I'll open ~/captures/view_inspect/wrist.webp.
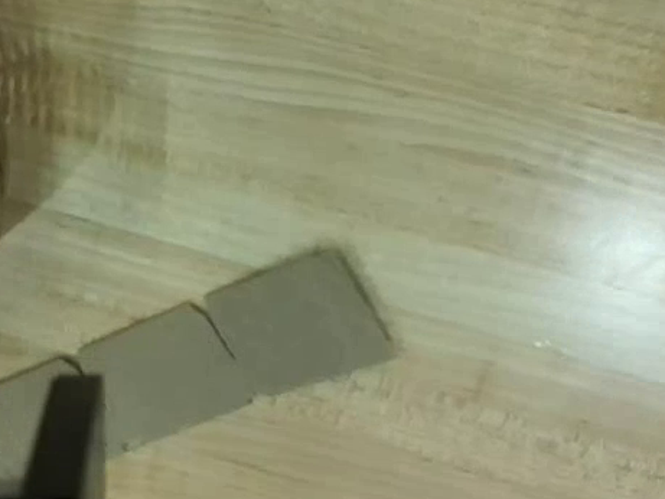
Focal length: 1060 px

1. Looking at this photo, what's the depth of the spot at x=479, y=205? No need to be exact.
33 centimeters
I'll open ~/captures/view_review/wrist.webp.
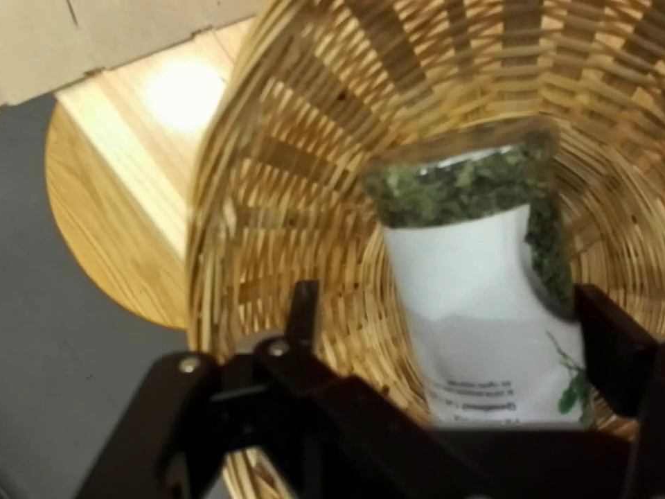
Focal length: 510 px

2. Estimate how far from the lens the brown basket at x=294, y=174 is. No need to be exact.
14 centimeters
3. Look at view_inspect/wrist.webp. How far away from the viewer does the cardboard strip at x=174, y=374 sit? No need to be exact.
35 centimeters
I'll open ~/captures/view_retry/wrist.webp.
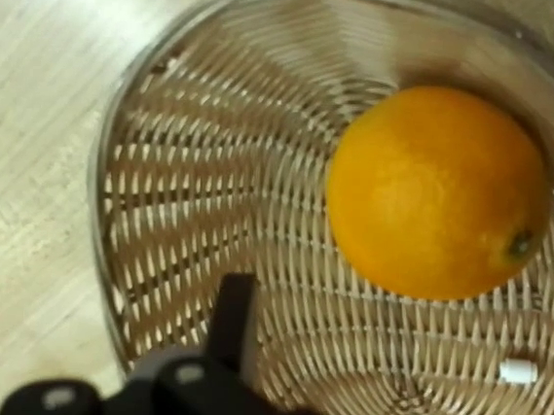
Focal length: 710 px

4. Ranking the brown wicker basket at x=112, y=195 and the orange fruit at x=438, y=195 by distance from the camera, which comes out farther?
The brown wicker basket
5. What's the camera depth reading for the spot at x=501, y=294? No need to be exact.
23 centimeters
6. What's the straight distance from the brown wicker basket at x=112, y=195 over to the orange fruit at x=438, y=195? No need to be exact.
9 centimeters
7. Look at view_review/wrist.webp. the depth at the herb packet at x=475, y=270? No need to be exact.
12 centimeters
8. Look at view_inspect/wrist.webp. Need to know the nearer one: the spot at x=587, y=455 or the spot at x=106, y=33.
The spot at x=106, y=33
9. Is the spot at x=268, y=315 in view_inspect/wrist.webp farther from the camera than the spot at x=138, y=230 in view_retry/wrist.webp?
Yes
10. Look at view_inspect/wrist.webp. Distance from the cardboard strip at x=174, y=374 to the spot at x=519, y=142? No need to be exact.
13 centimeters
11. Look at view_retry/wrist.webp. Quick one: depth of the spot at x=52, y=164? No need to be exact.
28 centimeters
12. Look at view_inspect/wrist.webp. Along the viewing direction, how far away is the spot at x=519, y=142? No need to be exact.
32 centimeters
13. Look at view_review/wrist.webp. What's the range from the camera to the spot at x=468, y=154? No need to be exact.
11 centimeters
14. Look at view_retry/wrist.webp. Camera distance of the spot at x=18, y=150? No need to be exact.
28 centimeters
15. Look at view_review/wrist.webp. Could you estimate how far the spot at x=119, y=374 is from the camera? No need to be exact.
153 centimeters
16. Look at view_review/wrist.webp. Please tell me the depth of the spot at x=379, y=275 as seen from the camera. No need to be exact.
18 centimeters
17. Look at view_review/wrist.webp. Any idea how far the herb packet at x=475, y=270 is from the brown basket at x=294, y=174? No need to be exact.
6 centimeters
